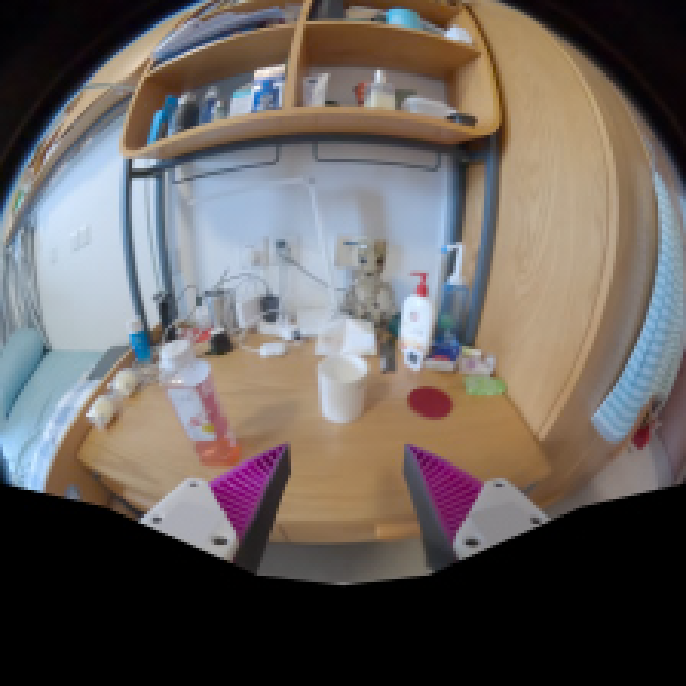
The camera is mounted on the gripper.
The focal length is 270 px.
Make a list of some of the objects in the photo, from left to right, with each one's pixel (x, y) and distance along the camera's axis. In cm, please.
- blue bottle: [139, 341]; 50.2 cm
- pink drink bottle: [188, 384]; 26.3 cm
- black power adapter: [267, 304]; 66.8 cm
- white cup: [341, 378]; 45.5 cm
- white tissue: [344, 335]; 58.9 cm
- gray plush toy: [369, 298]; 63.3 cm
- white pump bottle: [418, 316]; 54.6 cm
- dark red round coaster: [430, 402]; 46.7 cm
- clear blue pump bottle: [454, 295]; 58.7 cm
- green plastic object: [476, 384]; 48.8 cm

